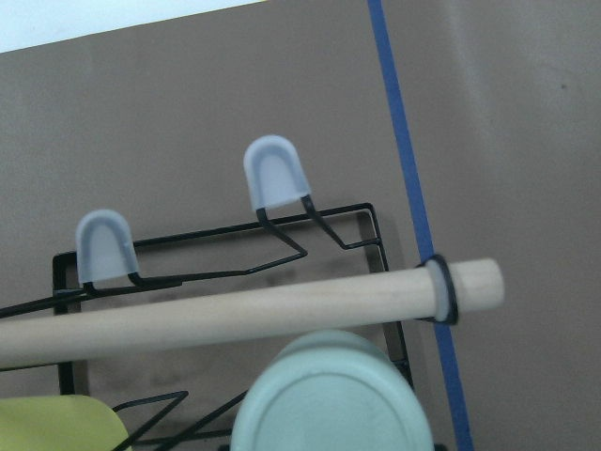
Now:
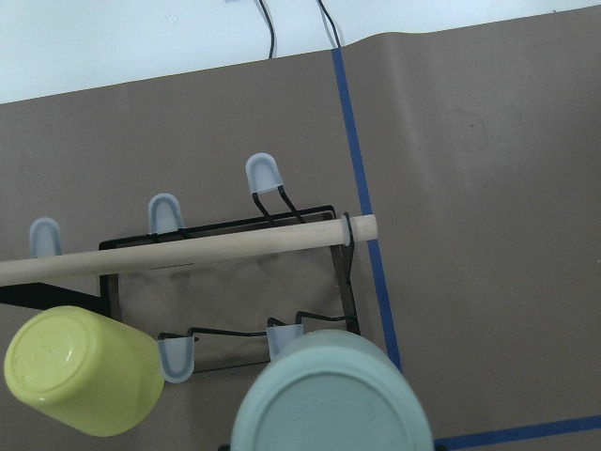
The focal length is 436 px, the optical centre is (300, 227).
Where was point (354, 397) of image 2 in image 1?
out of view
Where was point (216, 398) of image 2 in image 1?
out of view
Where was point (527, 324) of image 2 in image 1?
out of view
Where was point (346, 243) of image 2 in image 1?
[441, 317]
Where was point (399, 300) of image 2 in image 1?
[465, 335]
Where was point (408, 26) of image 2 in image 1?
out of view
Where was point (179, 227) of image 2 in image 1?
[130, 272]
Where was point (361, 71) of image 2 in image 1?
[406, 13]
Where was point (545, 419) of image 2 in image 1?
out of view
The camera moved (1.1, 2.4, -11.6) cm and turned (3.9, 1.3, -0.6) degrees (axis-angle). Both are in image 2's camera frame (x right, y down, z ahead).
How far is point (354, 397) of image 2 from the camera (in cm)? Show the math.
Match in image 1: out of view, so can't triangulate
Depth ≈ 13.7 cm
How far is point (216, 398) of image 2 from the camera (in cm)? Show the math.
Match in image 1: out of view, so can't triangulate
Depth ≈ 38.8 cm
